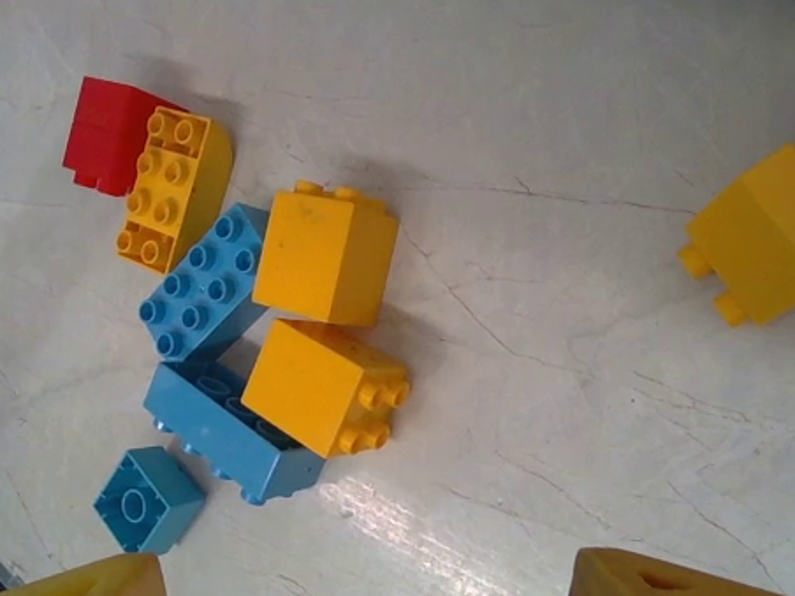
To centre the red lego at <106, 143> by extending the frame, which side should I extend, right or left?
Left.
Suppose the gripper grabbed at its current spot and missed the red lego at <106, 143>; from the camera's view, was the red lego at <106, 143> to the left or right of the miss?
Left.
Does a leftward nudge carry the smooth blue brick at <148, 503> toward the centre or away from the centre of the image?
Away from the centre.
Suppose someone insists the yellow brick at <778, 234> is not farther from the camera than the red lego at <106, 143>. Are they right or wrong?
Right.
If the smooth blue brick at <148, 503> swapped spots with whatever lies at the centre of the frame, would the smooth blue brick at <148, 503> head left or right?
Right.
